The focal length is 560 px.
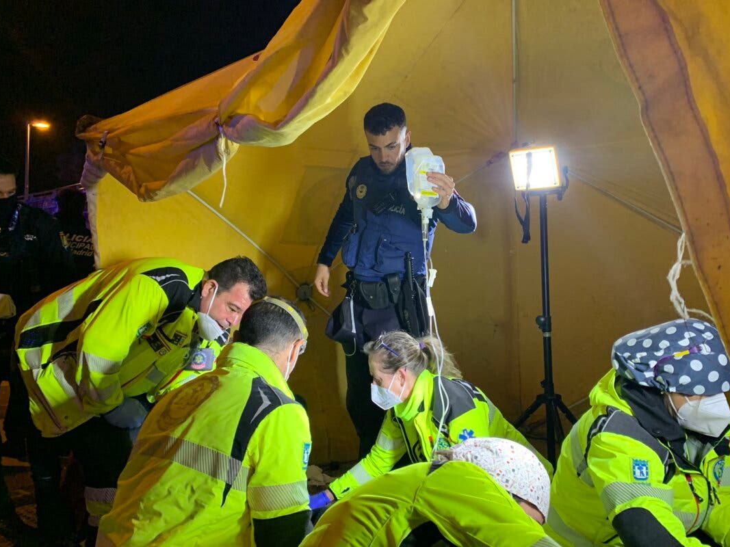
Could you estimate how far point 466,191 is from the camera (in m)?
3.69

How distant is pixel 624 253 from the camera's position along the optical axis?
3.20 m

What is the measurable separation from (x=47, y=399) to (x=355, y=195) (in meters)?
1.61

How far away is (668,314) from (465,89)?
5.73 feet

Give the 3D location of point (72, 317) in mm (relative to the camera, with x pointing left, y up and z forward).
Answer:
(1245, -188, 2433)

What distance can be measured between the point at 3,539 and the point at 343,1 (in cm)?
295

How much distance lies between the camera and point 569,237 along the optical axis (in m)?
3.44

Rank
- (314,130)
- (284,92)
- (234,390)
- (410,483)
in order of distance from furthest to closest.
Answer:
1. (314,130)
2. (284,92)
3. (234,390)
4. (410,483)

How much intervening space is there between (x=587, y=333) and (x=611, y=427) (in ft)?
6.32

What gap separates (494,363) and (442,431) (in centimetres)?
161

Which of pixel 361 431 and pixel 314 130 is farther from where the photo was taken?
pixel 314 130

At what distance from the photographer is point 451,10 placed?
124 inches

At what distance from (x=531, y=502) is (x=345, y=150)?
274 centimetres

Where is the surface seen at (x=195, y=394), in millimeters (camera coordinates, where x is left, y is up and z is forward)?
(443, -317, 1483)

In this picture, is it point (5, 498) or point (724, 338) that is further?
point (5, 498)

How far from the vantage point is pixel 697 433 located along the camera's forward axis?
1.67 metres

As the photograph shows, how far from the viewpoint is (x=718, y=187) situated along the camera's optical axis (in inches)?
29.5

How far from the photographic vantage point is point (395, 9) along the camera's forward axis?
1.40m

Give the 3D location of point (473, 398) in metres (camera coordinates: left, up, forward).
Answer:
(-0.45, -0.53, 2.35)

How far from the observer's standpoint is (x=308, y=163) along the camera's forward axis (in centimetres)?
357

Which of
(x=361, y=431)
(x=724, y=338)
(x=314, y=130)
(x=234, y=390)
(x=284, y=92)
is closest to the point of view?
(x=724, y=338)

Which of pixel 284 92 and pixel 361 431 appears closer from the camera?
pixel 284 92

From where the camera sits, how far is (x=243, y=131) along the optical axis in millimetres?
1858
